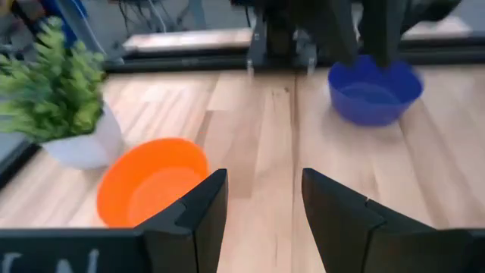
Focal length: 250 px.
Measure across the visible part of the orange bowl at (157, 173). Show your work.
Physical size ≈ 11.8 cm
Edge pixels: (98, 212), (197, 146)
Apparent size = √((197 - 98)² + (212 - 146)²) = 119 px
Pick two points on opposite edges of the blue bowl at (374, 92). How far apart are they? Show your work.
Physical size ≈ 11.5 cm
Edge pixels: (330, 90), (421, 90)
Apparent size = 421 - 330 = 91 px
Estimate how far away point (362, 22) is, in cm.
18.9
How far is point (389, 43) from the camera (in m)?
0.15
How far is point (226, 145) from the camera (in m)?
0.34
